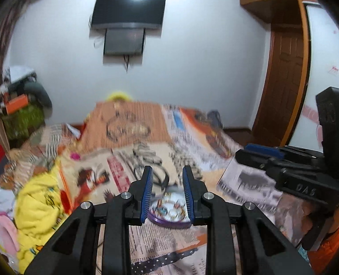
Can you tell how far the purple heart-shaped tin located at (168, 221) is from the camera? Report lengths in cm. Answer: 23.4 centimeters.
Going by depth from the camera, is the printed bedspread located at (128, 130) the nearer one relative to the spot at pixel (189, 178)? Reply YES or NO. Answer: NO.
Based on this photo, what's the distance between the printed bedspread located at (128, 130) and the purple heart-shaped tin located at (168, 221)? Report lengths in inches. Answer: 19.7 inches.
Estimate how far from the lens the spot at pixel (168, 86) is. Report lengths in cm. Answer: 147.0 centimeters.
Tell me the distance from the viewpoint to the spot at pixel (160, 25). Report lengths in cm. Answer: 102.9 centimeters.
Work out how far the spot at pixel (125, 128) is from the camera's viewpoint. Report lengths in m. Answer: 0.651 meters.
